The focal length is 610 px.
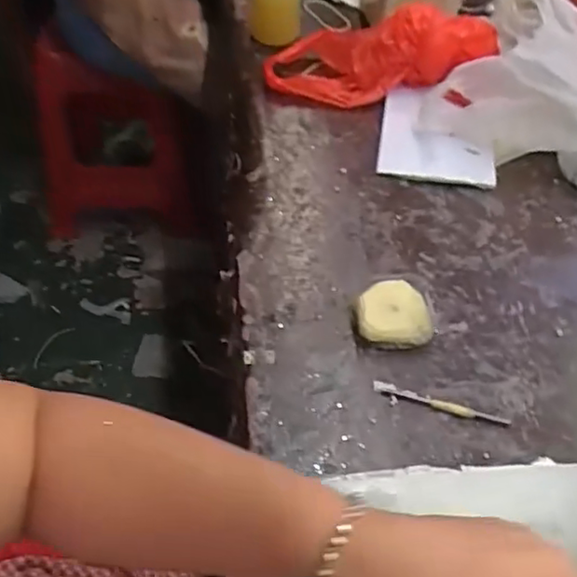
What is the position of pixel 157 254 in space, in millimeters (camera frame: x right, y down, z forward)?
(-326, -84, 1515)

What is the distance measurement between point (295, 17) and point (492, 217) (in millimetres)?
479

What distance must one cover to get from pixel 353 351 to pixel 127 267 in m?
1.109

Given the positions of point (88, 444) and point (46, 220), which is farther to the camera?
point (46, 220)

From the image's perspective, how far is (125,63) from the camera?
1208 millimetres

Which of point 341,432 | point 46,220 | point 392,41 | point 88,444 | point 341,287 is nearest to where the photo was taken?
point 88,444

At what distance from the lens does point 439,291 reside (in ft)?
1.864

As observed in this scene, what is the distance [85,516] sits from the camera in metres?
0.328

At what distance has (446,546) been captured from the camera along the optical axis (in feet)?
0.911

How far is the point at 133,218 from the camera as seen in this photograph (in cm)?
163.2

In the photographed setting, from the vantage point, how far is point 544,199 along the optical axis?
0.675 metres

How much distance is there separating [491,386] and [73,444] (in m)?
0.332

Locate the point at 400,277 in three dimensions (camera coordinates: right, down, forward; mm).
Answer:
(100, -10, 548)

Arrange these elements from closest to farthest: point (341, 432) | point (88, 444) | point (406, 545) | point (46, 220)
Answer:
1. point (406, 545)
2. point (88, 444)
3. point (341, 432)
4. point (46, 220)

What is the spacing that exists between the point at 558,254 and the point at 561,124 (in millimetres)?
142

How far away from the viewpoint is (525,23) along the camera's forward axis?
2.568ft

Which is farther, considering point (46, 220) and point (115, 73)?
point (46, 220)

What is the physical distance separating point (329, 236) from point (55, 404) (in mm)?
331

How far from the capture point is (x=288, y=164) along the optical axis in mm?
678

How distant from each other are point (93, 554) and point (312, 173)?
1.481 ft

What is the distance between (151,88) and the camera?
1.233 metres

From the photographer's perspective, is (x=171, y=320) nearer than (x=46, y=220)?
Yes

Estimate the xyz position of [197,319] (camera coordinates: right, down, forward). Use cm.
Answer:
(-21.0, 7.1, 139.5)
